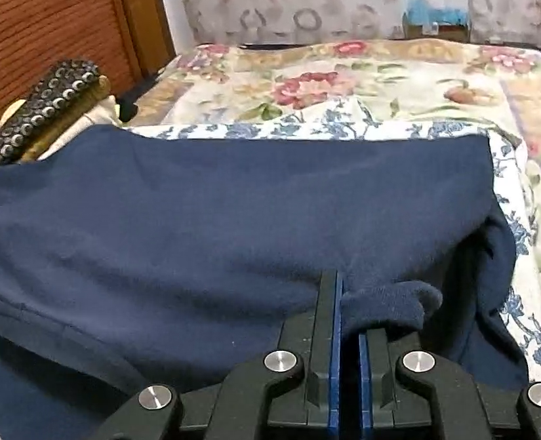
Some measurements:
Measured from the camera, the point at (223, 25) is 2.15 m away.
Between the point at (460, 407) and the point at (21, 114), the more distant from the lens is the point at (21, 114).
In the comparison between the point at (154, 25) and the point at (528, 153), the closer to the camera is the point at (528, 153).
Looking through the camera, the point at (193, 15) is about 2.17 m away.
